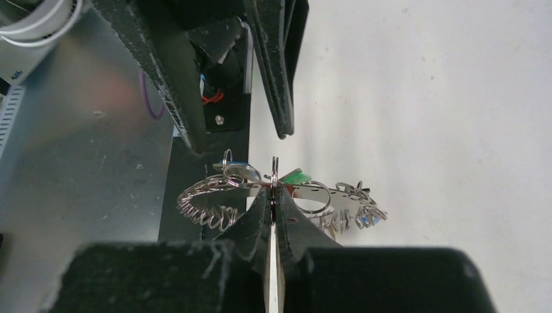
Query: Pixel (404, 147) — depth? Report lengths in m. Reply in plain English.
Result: That's 0.378 m.
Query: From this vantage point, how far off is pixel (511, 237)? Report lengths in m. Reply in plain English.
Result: That's 0.322 m.
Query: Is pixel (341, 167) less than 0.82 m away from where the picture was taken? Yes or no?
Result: yes
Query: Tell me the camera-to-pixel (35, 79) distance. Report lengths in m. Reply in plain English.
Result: About 0.550 m.
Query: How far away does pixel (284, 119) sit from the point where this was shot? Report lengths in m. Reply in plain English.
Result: Around 0.141 m.
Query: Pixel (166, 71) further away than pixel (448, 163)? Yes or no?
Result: no
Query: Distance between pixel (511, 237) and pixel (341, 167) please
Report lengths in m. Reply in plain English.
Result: It comes to 0.209 m.
